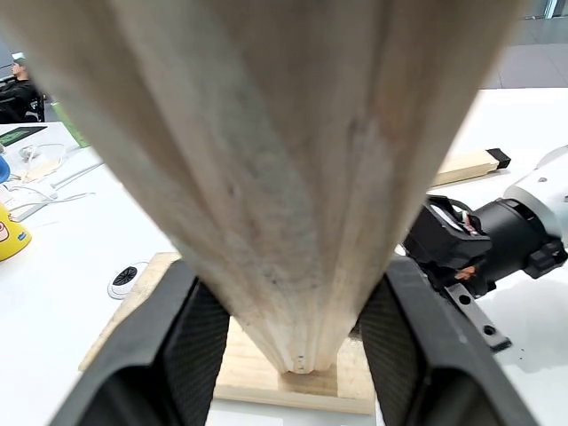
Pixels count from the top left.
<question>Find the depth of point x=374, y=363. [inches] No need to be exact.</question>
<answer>Around 3 inches.</answer>
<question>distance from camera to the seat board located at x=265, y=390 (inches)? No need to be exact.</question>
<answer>Around 7 inches.</answer>
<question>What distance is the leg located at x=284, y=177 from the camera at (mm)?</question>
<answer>Around 47 millimetres.</answer>
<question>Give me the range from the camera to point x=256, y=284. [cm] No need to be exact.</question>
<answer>Around 7 centimetres.</answer>
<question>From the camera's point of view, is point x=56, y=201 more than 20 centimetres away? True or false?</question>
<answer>True.</answer>
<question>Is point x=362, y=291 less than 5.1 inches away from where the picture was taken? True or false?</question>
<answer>True.</answer>
